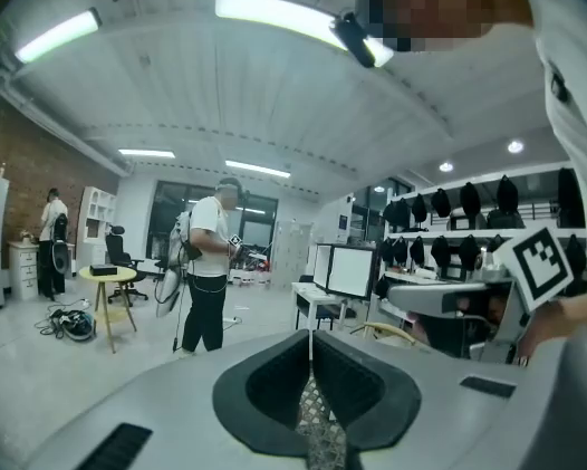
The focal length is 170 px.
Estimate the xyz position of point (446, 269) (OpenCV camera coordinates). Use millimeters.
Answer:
(1352, 284, 1130)

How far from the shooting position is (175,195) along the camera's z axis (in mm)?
4232

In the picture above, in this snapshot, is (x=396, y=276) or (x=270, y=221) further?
(x=270, y=221)

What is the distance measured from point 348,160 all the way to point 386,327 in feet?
9.232

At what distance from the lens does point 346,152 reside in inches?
104.53

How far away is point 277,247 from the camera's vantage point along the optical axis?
14.062 ft

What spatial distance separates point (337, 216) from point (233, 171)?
333.0 cm

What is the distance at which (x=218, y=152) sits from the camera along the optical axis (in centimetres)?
316.4

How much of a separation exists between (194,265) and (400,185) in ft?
27.050

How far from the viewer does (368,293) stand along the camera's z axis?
49.12 inches

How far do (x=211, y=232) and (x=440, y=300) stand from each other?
1.135 metres

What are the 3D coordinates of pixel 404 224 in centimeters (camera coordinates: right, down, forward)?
(114.0, -12.1, 153.4)

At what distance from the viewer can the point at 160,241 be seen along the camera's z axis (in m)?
4.013

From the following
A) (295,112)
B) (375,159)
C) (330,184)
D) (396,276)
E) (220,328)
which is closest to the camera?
(220,328)

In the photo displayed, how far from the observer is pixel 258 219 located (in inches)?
189.37

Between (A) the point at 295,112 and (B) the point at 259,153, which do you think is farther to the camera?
(B) the point at 259,153

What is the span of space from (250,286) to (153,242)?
297.1 centimetres

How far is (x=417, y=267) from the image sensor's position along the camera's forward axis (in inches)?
52.09

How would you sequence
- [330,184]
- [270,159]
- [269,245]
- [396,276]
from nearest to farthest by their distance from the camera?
[396,276] < [270,159] < [330,184] < [269,245]

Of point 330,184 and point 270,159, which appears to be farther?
point 330,184

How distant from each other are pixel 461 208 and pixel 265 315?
2.911m

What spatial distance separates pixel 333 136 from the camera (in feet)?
7.642

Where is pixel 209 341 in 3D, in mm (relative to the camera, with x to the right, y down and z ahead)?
(-703, 846, 1154)
